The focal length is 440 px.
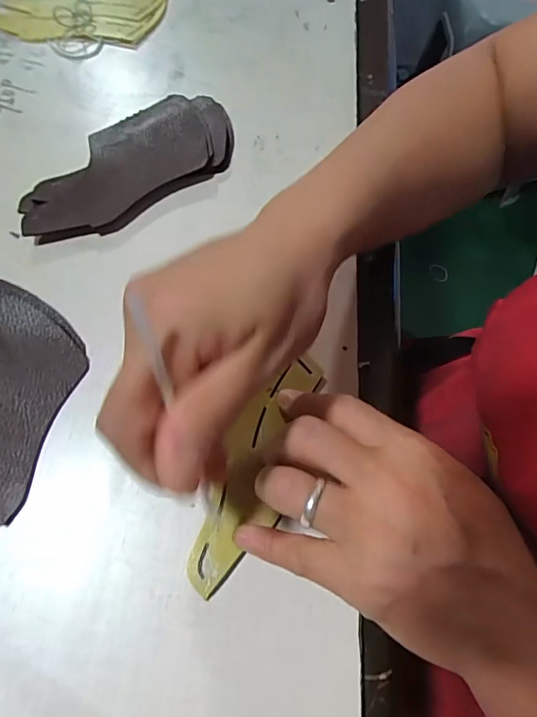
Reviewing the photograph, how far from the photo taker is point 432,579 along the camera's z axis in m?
0.167

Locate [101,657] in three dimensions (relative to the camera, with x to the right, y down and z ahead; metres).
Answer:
(-0.077, 0.138, 0.204)

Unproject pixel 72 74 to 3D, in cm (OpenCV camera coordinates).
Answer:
(-16.4, -23.7, 37.0)

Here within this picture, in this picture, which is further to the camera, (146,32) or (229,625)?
(146,32)

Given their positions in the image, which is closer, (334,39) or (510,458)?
(510,458)

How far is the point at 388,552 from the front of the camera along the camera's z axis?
0.171m

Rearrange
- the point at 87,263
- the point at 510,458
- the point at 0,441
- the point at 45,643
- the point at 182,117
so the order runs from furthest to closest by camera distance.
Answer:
the point at 182,117 > the point at 87,263 > the point at 0,441 > the point at 45,643 > the point at 510,458

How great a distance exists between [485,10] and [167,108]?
41.85 inches

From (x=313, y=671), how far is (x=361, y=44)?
492mm

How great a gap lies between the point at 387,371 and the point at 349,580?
260 mm

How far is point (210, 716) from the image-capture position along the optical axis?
0.196 m

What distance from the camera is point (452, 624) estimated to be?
165 mm

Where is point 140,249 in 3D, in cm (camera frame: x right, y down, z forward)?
(-8.6, -7.3, 29.8)

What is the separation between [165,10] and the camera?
1.341 ft

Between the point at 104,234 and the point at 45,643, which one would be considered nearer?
the point at 45,643

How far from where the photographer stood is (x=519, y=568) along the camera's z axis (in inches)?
6.76

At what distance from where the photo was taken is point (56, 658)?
20.3 cm

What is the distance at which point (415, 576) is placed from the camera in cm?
16.7

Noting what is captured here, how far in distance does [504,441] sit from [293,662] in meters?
0.139

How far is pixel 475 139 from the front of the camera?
0.810 feet

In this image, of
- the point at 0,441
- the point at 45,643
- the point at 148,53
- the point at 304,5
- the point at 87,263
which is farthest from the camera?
the point at 304,5

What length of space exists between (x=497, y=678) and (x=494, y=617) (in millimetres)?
22

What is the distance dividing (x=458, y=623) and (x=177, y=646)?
0.126 metres
